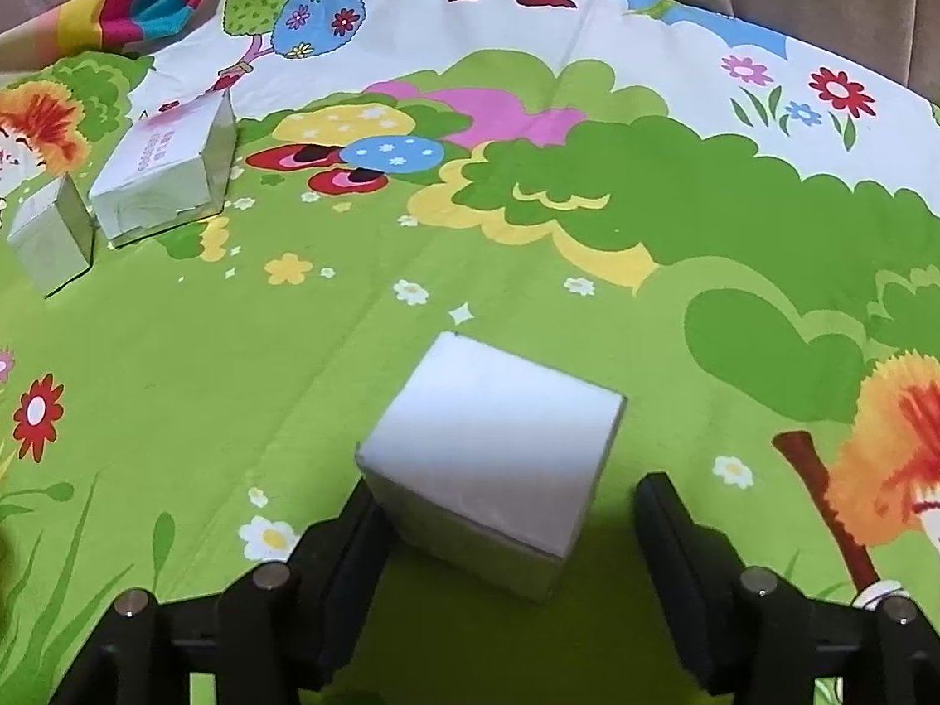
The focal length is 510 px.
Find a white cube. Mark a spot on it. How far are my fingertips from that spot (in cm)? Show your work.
Where the fingertips would meet: pixel (521, 489), depth: about 12.9 cm
White cube: pixel (491, 460), depth: about 8.6 cm
Forward = object depth - fingertip depth = 8.6 - 12.9 = -4.3 cm
Right of the fingertips: about -0.6 cm
Down from the fingertips: about -1.7 cm
Distance = sqrt(forward^2 + right^2 + down^2) = sqrt((-4.3)^2 + (-0.6)^2 + (-1.7)^2) = 4.7 cm
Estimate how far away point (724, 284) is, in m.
0.18
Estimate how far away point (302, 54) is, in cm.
33.7
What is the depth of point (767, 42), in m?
0.25
